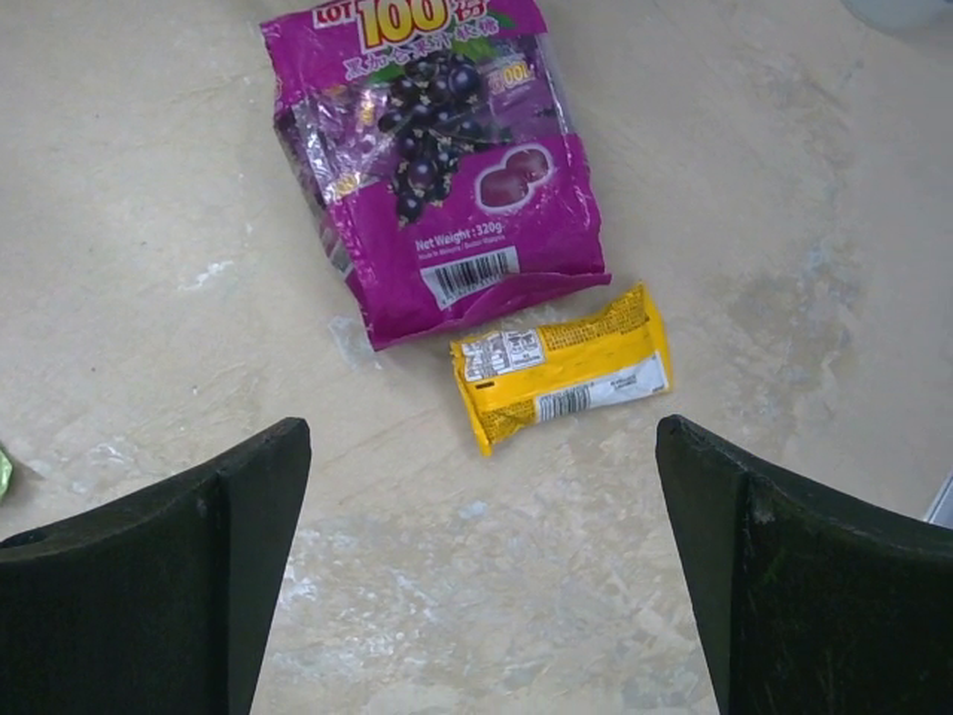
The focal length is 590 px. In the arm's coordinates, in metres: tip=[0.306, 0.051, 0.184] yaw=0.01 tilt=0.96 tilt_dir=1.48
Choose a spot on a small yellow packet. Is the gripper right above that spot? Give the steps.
Small yellow packet: pixel (524, 379)
Where the gripper would land: (438, 413)
Gap right in the picture ≈ 0.043 m
Gap up in the picture ≈ 0.018 m
Picture right, in the arm's axes = (cos(yaw), sin(yaw)) = (cos(0.01), sin(0.01)) = (1.000, 0.010)
Picture up, in the arm's axes = (-sin(yaw), cos(yaw)) = (-0.010, 1.000)
Move = gap right · picture right + gap up · picture up = 0.043 · (1.000, 0.010) + 0.018 · (-0.010, 1.000) = (0.043, 0.018) m
Goal = tip + move = (0.306, 0.051) + (0.043, 0.018) = (0.349, 0.069) m
Distance to move = √(0.043² + 0.018²) = 0.047 m
Lined up (within 0.02 m)? 0.047 ≥ 0.02, so no
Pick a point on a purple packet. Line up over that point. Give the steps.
Purple packet: pixel (435, 149)
Where the gripper would land: (438, 413)
Gap right in the picture ≈ -0.006 m
Gap up in the picture ≈ 0.121 m
Picture right, in the arm's axes = (cos(yaw), sin(yaw)) = (cos(0.01), sin(0.01)) = (1.000, 0.010)
Picture up, in the arm's axes = (-sin(yaw), cos(yaw)) = (-0.010, 1.000)
Move = gap right · picture right + gap up · picture up = -0.006 · (1.000, 0.010) + 0.121 · (-0.010, 1.000) = (-0.007, 0.121) m
Goal = tip + move = (0.306, 0.051) + (-0.007, 0.121) = (0.299, 0.172) m
Distance to move = √((-0.007)² + 0.121²) = 0.121 m
Lined up to begin with (within 0.02 m)? 0.121 ≥ 0.02, so no
